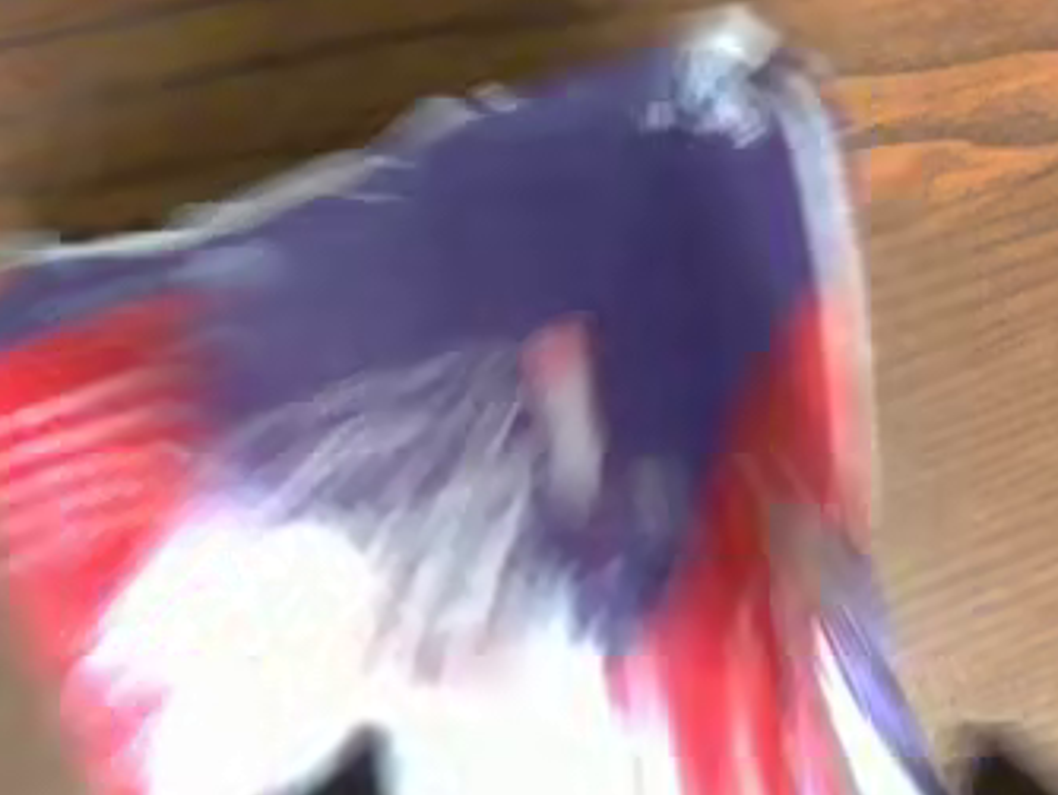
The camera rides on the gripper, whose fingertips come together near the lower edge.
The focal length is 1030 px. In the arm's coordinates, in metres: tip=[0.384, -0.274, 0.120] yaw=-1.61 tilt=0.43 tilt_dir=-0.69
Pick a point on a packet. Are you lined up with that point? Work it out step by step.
Packet: pixel (410, 432)
Spot straight below the gripper: (522, 527)
Offset right in the picture ≈ -0.020 m
Offset up in the picture ≈ 0.018 m
Picture right, in the arm's axes = (cos(yaw), sin(yaw)) = (cos(-1.61), sin(-1.61)) = (-0.039, -0.999)
Picture up, in the arm's axes = (-sin(yaw), cos(yaw)) = (0.999, -0.039)
Move = offset right × picture right + offset up × picture up = -0.020 × (-0.039, -0.999) + 0.018 × (0.999, -0.039) = (0.019, 0.019) m
New position = tip + move = (0.384, -0.274) + (0.019, 0.019) = (0.403, -0.255) m
Distance to move = √(0.019² + 0.019²) = 0.027 m
Lined up (within 0.02 m)? 0.027 ≥ 0.02, so no
